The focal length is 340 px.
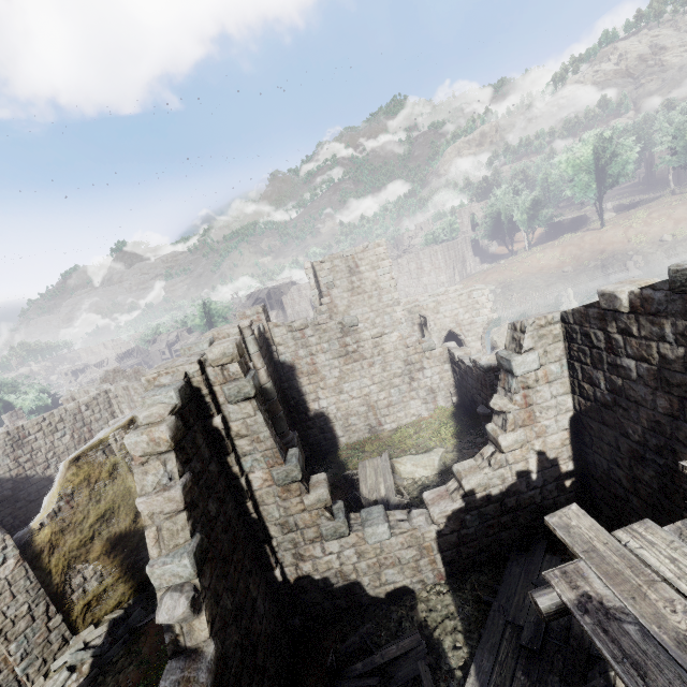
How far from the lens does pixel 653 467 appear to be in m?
6.89

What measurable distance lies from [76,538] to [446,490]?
40.8 feet

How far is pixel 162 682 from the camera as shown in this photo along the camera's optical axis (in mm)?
5176

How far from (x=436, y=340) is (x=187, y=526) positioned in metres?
19.9

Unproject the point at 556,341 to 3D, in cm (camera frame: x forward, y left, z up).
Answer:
(844, -523, 4)

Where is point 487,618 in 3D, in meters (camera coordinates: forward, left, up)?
(8.03, -3.38, -6.44)

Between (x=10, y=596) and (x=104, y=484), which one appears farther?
(x=104, y=484)

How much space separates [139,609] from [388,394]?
1313cm

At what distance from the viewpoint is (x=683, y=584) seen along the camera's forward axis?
2682 mm

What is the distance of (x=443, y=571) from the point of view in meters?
9.49

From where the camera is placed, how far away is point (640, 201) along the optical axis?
5584 cm

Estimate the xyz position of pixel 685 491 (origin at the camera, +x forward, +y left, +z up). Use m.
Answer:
(6.33, -6.30, -2.72)

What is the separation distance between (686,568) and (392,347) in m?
15.0

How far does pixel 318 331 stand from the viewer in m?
17.3

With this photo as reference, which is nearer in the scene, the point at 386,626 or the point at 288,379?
the point at 386,626

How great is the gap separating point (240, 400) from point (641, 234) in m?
54.5

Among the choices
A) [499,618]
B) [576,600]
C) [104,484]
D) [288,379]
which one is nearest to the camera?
[576,600]

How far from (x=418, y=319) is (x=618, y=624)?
21.1 m

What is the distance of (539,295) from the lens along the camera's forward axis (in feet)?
137

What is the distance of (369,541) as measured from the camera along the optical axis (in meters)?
9.02

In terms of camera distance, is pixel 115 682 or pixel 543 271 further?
pixel 543 271

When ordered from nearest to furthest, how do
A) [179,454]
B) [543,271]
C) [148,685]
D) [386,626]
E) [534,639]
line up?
1. [179,454]
2. [534,639]
3. [386,626]
4. [148,685]
5. [543,271]

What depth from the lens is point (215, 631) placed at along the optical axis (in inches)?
230
